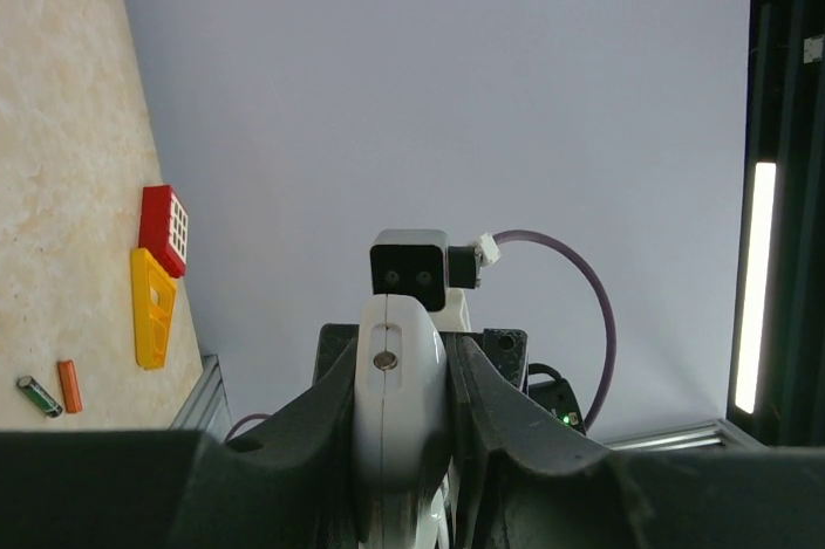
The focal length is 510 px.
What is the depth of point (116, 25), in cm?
60.0
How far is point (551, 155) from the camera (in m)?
0.81
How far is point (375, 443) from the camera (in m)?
0.10
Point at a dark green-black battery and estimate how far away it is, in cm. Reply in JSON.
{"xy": [32, 389], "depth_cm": 35.8}
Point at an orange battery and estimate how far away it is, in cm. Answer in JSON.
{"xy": [66, 365], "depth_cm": 40.2}
